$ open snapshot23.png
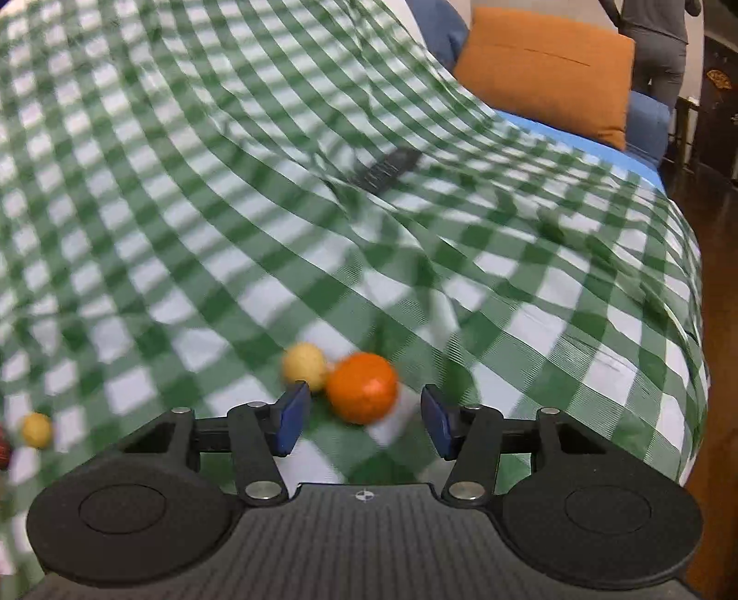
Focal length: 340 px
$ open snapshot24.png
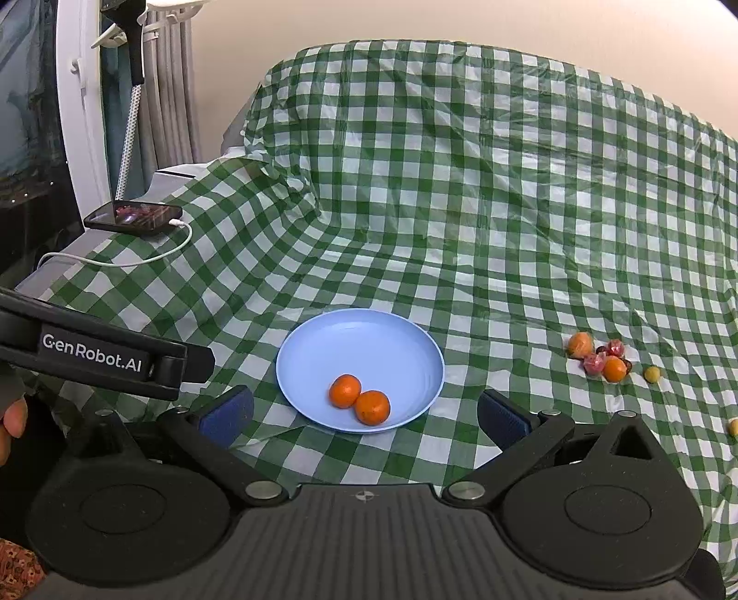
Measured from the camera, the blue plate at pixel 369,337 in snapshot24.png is 46.9 centimetres away.
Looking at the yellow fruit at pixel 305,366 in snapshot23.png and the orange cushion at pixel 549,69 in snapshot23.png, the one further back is the orange cushion.
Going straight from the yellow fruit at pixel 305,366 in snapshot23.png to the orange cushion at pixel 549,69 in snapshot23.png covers 95.1 centimetres.
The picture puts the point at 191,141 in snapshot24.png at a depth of 94.2 centimetres.
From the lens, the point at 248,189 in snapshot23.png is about 33.1 centimetres away.
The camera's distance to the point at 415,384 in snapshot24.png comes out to 40.2 centimetres.
